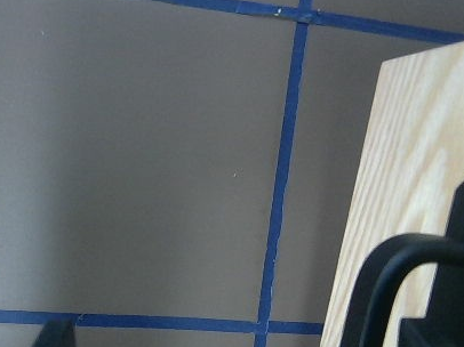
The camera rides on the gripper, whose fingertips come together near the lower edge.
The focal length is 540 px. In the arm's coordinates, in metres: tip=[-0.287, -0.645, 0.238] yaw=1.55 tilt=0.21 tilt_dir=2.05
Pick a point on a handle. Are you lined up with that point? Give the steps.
Handle: at (361, 329)
Spot straight below the gripper: (162, 220)
Gap right in the image ≈ 0.034 m
Gap up in the image ≈ 0.003 m
Image right, in the arm's axes = (cos(yaw), sin(yaw)) = (cos(1.55), sin(1.55)) = (0.021, 1.000)
Image up, in the arm's axes = (-sin(yaw), cos(yaw)) = (-1.000, 0.021)
Move = gap right · image right + gap up · image up = 0.034 · (0.021, 1.000) + 0.003 · (-1.000, 0.021) = (-0.002, 0.034) m
New position = tip + move = (-0.287, -0.645) + (-0.002, 0.034) = (-0.289, -0.611) m
Length of the move = √((-0.002)² + 0.034²) = 0.034 m
Lined up (within 0.02 m)? 0.034 ≥ 0.02, so no
